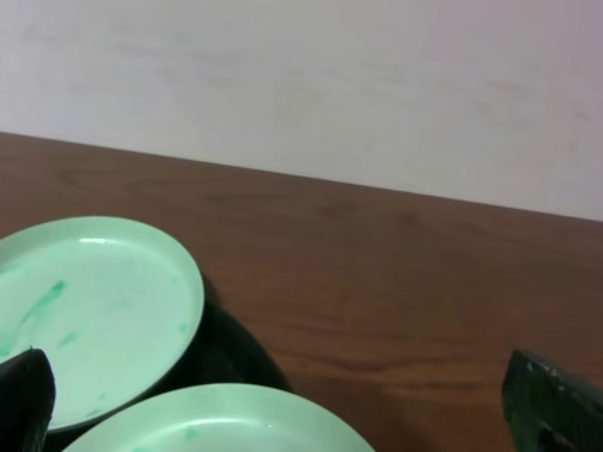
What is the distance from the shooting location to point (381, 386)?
31.5 cm

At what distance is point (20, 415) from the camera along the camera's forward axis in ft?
0.27

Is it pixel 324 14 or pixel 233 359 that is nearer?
pixel 233 359

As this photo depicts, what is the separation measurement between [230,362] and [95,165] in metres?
0.37

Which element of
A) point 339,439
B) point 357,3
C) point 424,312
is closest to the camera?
point 339,439

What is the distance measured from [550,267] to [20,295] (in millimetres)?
475

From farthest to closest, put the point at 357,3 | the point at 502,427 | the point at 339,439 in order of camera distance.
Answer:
the point at 357,3 → the point at 502,427 → the point at 339,439

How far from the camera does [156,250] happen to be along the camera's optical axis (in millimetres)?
355

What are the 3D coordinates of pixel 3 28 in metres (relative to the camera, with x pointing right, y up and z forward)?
(-0.389, 0.257, 0.565)

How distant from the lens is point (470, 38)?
0.51 metres

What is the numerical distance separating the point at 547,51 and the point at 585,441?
537mm

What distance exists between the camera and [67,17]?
1.805ft

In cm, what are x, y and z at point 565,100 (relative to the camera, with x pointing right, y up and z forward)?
(29.6, 14.1, 53.2)

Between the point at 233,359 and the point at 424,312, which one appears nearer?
the point at 233,359

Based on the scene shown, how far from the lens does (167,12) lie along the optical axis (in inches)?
21.02

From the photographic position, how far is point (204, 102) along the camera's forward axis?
0.58 metres

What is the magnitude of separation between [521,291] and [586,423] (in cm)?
39.1

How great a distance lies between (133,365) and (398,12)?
447 mm

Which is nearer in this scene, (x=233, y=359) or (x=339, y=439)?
(x=339, y=439)

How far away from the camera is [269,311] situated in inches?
14.45

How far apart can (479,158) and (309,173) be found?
210 mm

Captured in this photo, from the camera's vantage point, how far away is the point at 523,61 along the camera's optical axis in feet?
1.70

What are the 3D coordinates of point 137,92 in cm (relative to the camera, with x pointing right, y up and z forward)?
(-21.6, 17.6, 58.6)
